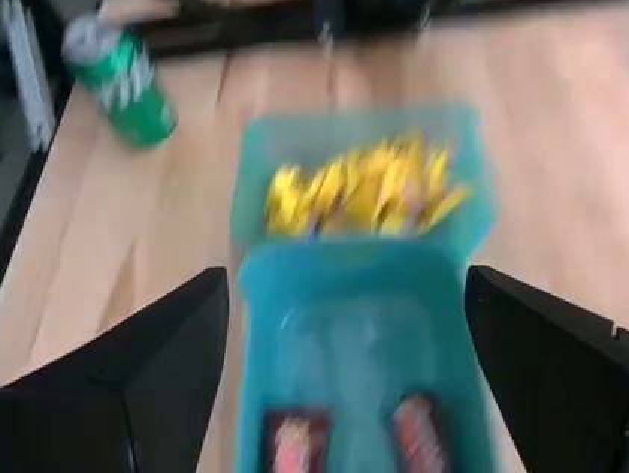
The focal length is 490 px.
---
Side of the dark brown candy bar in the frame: right.
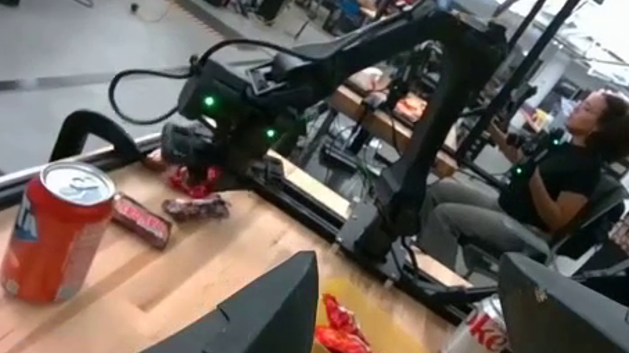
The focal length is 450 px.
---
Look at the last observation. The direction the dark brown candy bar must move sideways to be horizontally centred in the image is right.
